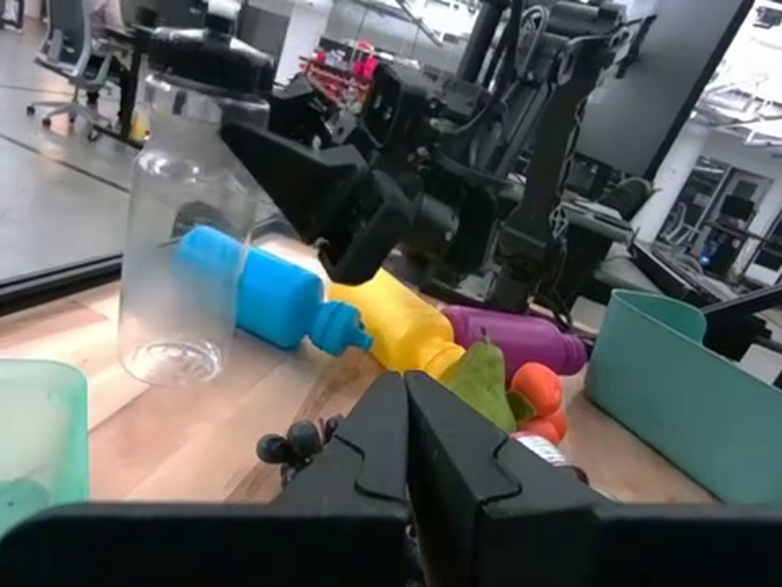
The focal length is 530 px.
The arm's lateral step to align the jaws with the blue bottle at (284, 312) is 7 cm left.
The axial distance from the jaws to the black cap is 20 cm.
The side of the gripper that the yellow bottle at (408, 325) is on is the right.
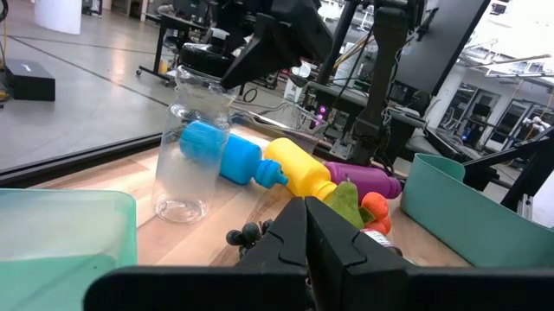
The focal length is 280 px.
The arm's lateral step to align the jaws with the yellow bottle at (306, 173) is 3 cm right.
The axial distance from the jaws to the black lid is 20 cm.
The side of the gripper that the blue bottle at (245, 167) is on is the left.
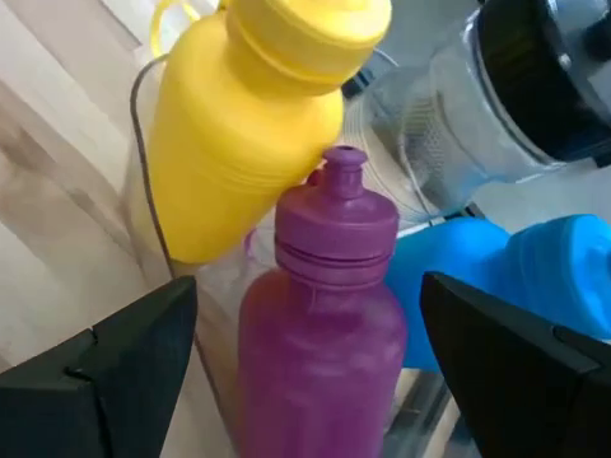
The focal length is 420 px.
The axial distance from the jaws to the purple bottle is 3 cm.
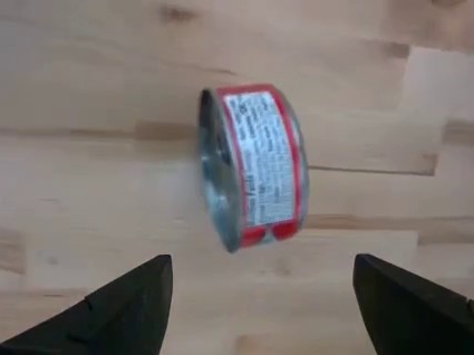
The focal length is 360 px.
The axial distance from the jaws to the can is 5 cm.
